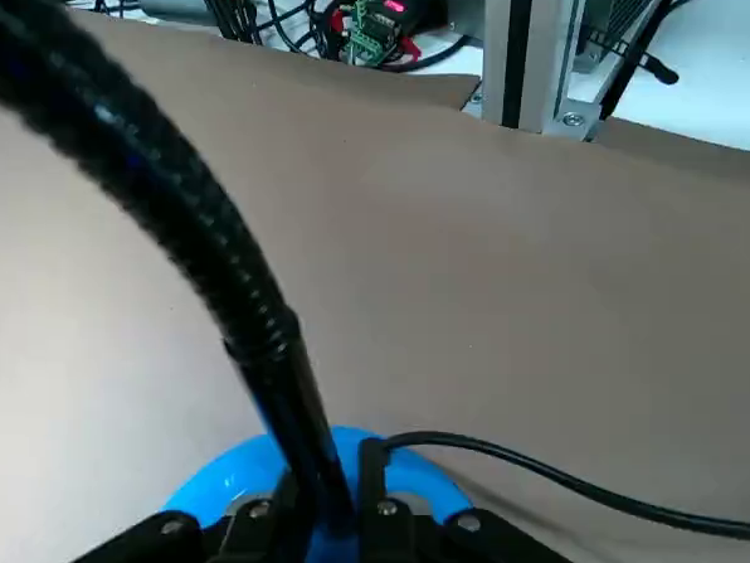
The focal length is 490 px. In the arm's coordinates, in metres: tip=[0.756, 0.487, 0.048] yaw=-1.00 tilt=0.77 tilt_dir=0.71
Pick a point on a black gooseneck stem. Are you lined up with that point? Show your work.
Black gooseneck stem: pixel (209, 263)
Going straight down, the gripper lands at: (352, 482)
Error right in the picture ≈ 0.007 m, ignoring height (the point only appears left of the landing spot because of the viewpoint)
Error up in the picture ≈ -0.014 m, ignoring height (the point only appears above the landing spot because of the viewpoint)
Picture right, in the arm's axes = (cos(yaw), sin(yaw)) = (cos(-1.00), sin(-1.00)) = (0.540, -0.841)
Picture up, in the arm's axes = (-sin(yaw), cos(yaw)) = (0.841, 0.540)
Move = error right × picture right + error up × picture up = 0.007 × (0.540, -0.841) + (-0.014) × (0.841, 0.540) = (-0.008, -0.013) m
Target = tip + move = (0.756, 0.487) + (-0.008, -0.013) = (0.748, 0.474) m
Length of the move = √((-0.008)² + (-0.013)²) = 0.015 m
Lined up (within 0.02 m)? 0.015 < 0.02, so yes
